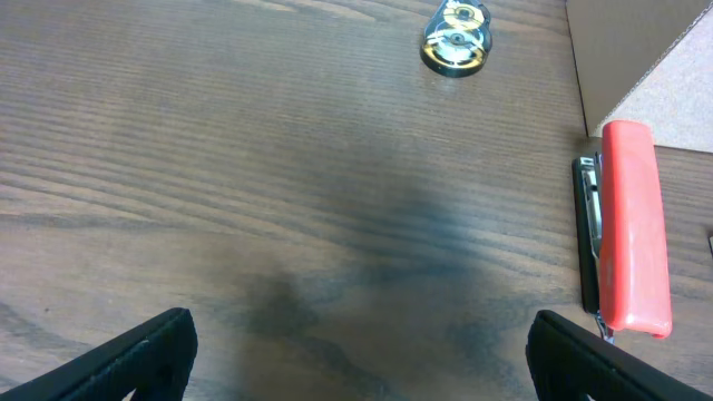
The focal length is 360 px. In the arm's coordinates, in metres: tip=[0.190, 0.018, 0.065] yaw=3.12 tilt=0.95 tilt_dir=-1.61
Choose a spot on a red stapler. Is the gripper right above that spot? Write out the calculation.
Red stapler: pixel (617, 187)
Going straight down, the gripper lands at: (352, 355)
Error right in the image ≈ 0.121 m
Error up in the image ≈ 0.069 m
Image right, in the arm's axes = (cos(yaw), sin(yaw)) = (cos(3.12), sin(3.12)) = (-1.000, 0.022)
Image up, in the arm's axes = (-sin(yaw), cos(yaw)) = (-0.022, -1.000)
Move = error right × image right + error up × image up = 0.121 × (-1.000, 0.022) + 0.069 × (-0.022, -1.000) = (-0.123, -0.066) m
New position = tip + move = (0.190, 0.018) + (-0.123, -0.066) = (0.067, -0.048) m
Distance to move = √((-0.123)² + (-0.066)²) = 0.140 m
Lined up (within 0.02 m)? 0.140 ≥ 0.02, so no
